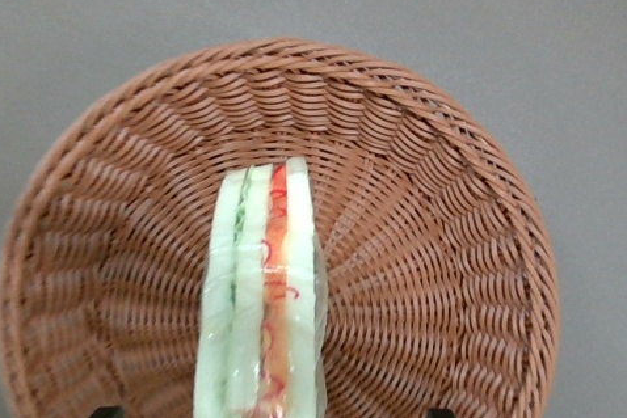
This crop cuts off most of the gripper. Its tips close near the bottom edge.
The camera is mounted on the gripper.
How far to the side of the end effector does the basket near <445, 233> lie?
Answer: right: 9.0 centimeters
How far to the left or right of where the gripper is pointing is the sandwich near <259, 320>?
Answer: left: 1.1 centimeters
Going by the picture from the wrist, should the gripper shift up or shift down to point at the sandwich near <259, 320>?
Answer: up
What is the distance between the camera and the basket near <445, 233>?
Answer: 30.7 centimeters
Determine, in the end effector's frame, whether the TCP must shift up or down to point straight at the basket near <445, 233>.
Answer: up
